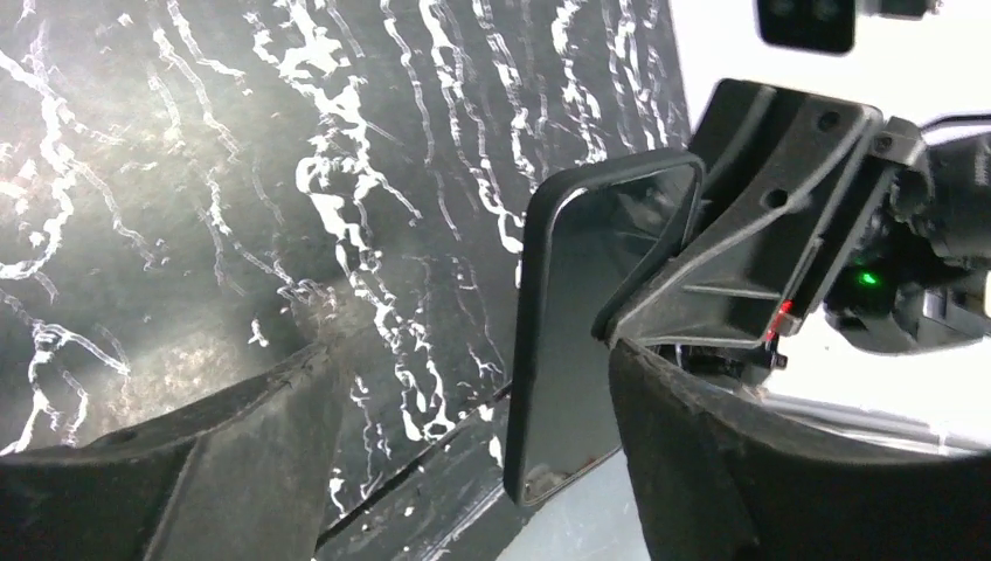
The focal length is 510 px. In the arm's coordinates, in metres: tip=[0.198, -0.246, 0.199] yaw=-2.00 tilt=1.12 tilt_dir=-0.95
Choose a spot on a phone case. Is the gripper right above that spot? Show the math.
Phone case: pixel (528, 292)
Going straight down, the gripper lands at: (245, 322)
Gap right in the picture ≈ 0.019 m
Gap up in the picture ≈ 0.016 m
Picture right, in the arm's axes = (cos(yaw), sin(yaw)) = (cos(-2.00), sin(-2.00)) = (-0.416, -0.909)
Picture up, in the arm's axes = (-sin(yaw), cos(yaw)) = (0.909, -0.416)
Move = gap right · picture right + gap up · picture up = 0.019 · (-0.416, -0.909) + 0.016 · (0.909, -0.416) = (0.007, -0.024) m
Goal = tip + move = (0.198, -0.246) + (0.007, -0.024) = (0.205, -0.270) m
Distance to move = √(0.007² + (-0.024)²) = 0.025 m
Lined up (within 0.02 m)? 0.025 ≥ 0.02, so no
